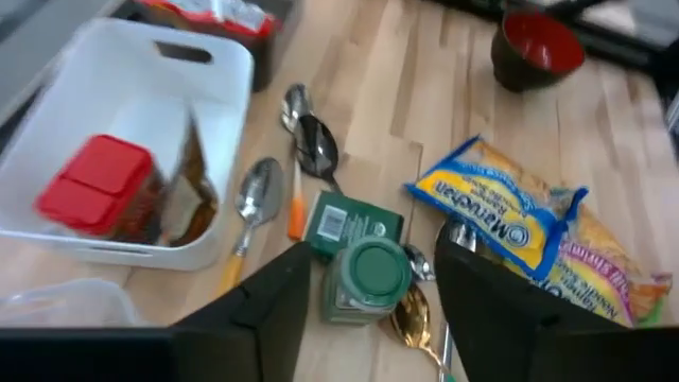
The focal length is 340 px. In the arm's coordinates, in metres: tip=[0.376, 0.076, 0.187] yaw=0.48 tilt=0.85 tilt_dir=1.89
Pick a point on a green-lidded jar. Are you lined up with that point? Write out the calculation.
Green-lidded jar: pixel (365, 278)
Going straight down, the gripper lands at: (311, 330)
Gap right in the picture ≈ 0.020 m
Gap up in the picture ≈ 0.018 m
Picture right, in the arm's axes = (cos(yaw), sin(yaw)) = (cos(0.48), sin(0.48)) = (0.887, 0.462)
Picture up, in the arm's axes = (-sin(yaw), cos(yaw)) = (-0.462, 0.887)
Move = gap right · picture right + gap up · picture up = 0.020 · (0.887, 0.462) + 0.018 · (-0.462, 0.887) = (0.009, 0.025) m
Target = tip + move = (0.376, 0.076) + (0.009, 0.025) = (0.385, 0.101) m
Distance to move = √(0.009² + 0.025²) = 0.027 m
Lined up (within 0.02 m)? 0.027 ≥ 0.02, so no
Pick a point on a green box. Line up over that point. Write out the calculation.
Green box: pixel (338, 222)
Going straight down, the gripper lands at: (311, 330)
Gap right in the picture ≈ 0.017 m
Gap up in the picture ≈ 0.085 m
Picture right, in the arm's axes = (cos(yaw), sin(yaw)) = (cos(0.48), sin(0.48)) = (0.887, 0.462)
Picture up, in the arm's axes = (-sin(yaw), cos(yaw)) = (-0.462, 0.887)
Move = gap right · picture right + gap up · picture up = 0.017 · (0.887, 0.462) + 0.085 · (-0.462, 0.887) = (-0.024, 0.083) m
Target = tip + move = (0.376, 0.076) + (-0.024, 0.083) = (0.352, 0.159) m
Distance to move = √((-0.024)² + 0.083²) = 0.086 m
Lined up before moving (within 0.02 m)? 0.086 ≥ 0.02, so no
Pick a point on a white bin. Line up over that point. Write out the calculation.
White bin: pixel (212, 64)
Going straight down, the gripper lands at: (311, 330)
Gap right in the picture ≈ -0.111 m
Gap up in the picture ≈ 0.229 m
Picture right, in the arm's axes = (cos(yaw), sin(yaw)) = (cos(0.48), sin(0.48)) = (0.887, 0.462)
Picture up, in the arm's axes = (-sin(yaw), cos(yaw)) = (-0.462, 0.887)
Move = gap right · picture right + gap up · picture up = -0.111 · (0.887, 0.462) + 0.229 · (-0.462, 0.887) = (-0.204, 0.152) m
Target = tip + move = (0.376, 0.076) + (-0.204, 0.152) = (0.172, 0.228) m
Distance to move = √((-0.204)² + 0.152²) = 0.254 m
Lined up before moving (within 0.02 m)? 0.254 ≥ 0.02, so no
